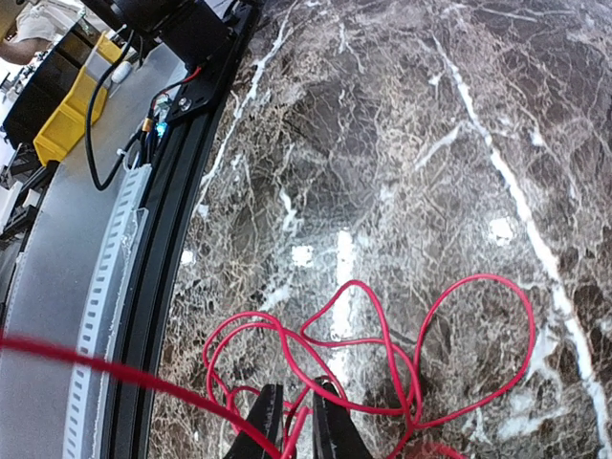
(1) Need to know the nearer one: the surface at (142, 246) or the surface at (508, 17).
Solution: The surface at (508, 17)
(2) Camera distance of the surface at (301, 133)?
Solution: Roughly 20.3 centimeters
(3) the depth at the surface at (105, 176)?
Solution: Roughly 34.9 centimeters
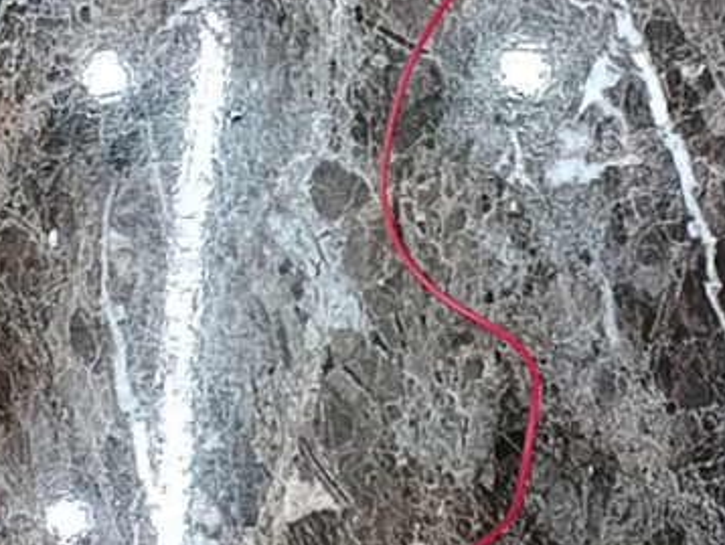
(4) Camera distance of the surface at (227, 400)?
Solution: Roughly 18.7 centimeters
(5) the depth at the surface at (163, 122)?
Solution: Roughly 20.0 centimeters
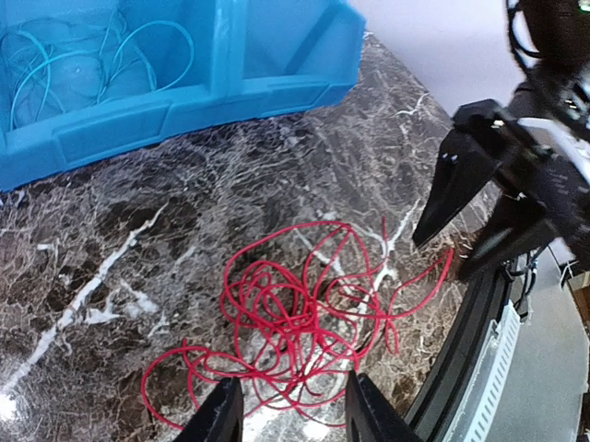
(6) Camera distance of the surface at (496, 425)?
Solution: Roughly 25.0 centimeters
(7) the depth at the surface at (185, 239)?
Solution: Roughly 20.0 centimeters
